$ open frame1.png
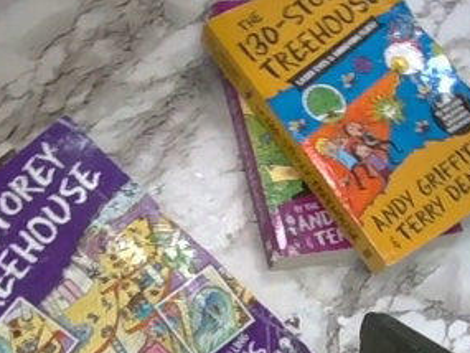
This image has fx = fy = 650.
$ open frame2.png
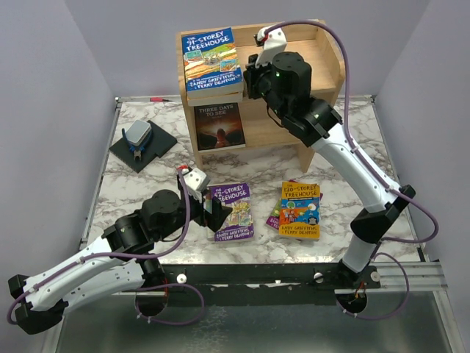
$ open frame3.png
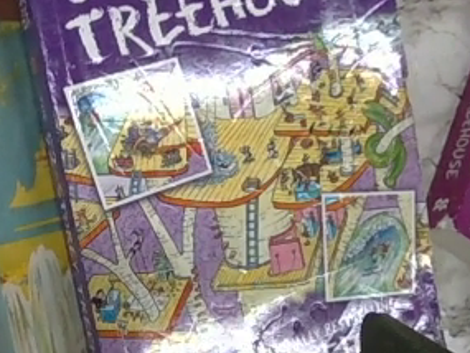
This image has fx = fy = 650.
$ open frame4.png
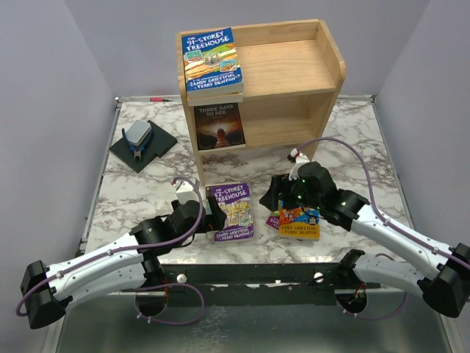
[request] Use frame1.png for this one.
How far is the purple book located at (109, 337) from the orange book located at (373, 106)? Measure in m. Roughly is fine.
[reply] 0.23 metres
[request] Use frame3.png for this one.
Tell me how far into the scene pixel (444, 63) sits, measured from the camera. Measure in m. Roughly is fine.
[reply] Roughly 0.33 metres from the viewpoint.
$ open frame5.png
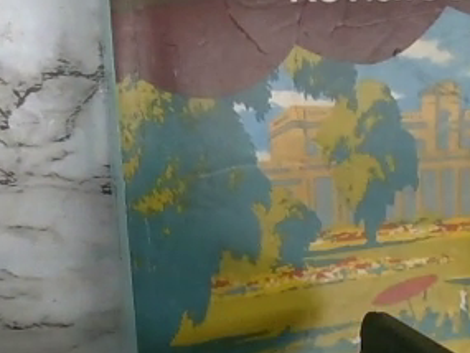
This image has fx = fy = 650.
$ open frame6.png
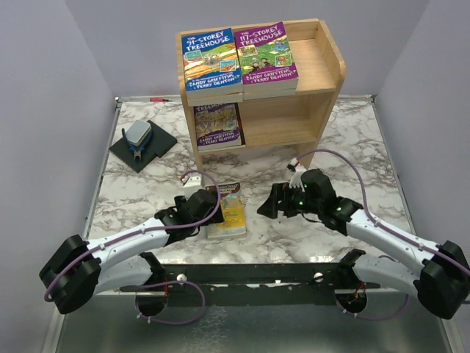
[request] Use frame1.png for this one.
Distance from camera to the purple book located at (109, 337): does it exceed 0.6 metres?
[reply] no
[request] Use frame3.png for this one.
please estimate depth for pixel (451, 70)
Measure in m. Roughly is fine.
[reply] Close to 0.33 metres.
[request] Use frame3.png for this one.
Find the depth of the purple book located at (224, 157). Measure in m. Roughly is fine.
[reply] That's 0.22 metres.
